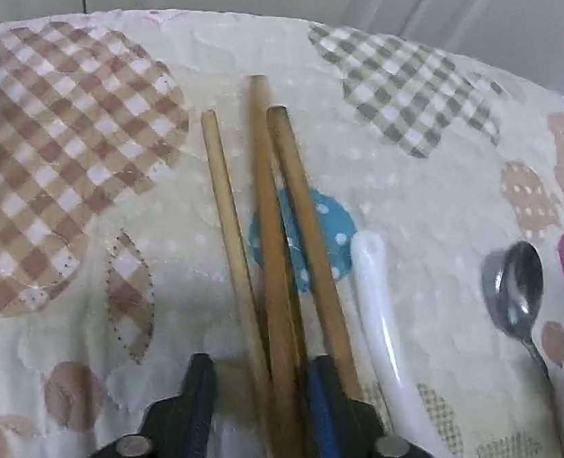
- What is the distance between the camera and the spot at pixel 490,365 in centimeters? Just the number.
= 15.2
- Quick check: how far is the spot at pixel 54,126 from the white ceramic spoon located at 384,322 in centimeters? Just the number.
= 14.9
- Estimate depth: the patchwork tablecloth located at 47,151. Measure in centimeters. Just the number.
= 14.4
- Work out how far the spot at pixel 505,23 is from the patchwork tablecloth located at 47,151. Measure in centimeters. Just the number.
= 67.8
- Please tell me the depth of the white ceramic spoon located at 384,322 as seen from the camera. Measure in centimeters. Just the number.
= 14.3
